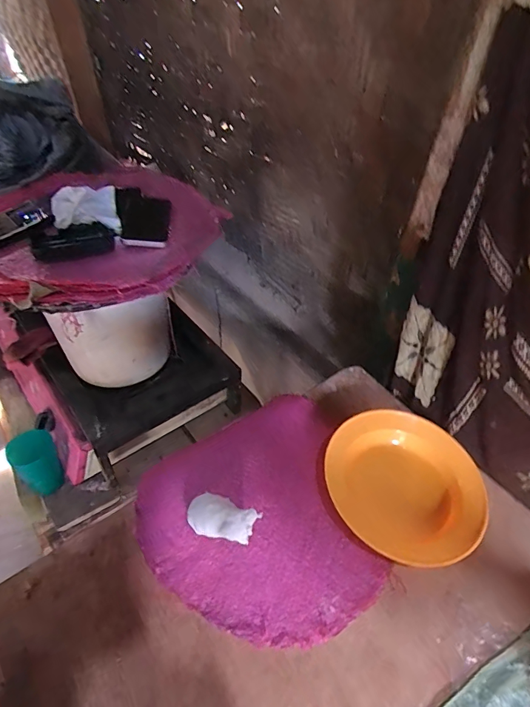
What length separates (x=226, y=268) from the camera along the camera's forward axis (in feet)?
3.77

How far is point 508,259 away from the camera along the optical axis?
474 mm

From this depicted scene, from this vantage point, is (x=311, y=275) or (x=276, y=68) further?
(x=311, y=275)

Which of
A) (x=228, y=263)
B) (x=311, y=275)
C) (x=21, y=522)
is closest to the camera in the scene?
(x=311, y=275)

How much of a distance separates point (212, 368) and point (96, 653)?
48.6 centimetres

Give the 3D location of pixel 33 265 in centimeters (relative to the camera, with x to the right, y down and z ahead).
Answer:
(-31.7, -12.0, 56.6)

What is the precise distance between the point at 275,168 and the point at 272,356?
0.46 m

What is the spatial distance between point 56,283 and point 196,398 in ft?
1.13

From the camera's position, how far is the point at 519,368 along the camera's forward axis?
20.66 inches

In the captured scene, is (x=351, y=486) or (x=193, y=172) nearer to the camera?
(x=351, y=486)

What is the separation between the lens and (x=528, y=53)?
38.2cm

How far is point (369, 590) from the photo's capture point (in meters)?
0.50

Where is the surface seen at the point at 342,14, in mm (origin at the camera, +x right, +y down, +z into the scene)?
(124, -543, 662)

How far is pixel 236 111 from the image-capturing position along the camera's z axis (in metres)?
0.95

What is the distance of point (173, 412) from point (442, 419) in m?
0.46

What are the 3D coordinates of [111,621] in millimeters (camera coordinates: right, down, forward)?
(-171, 298, 459)

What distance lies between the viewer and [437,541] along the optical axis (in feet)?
1.76

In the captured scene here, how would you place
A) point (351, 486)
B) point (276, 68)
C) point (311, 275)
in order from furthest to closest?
point (311, 275)
point (276, 68)
point (351, 486)

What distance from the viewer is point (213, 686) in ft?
1.42

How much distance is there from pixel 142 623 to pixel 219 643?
0.09 meters

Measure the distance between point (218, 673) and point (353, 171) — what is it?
800 mm

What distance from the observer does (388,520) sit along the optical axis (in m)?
0.56

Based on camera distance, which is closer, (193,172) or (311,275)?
(311,275)
